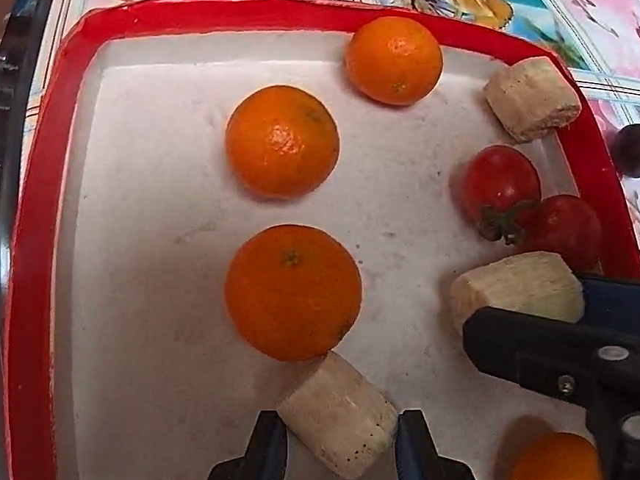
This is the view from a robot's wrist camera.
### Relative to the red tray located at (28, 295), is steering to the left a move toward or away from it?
Toward

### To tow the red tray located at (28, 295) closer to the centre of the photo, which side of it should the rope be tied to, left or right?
Right

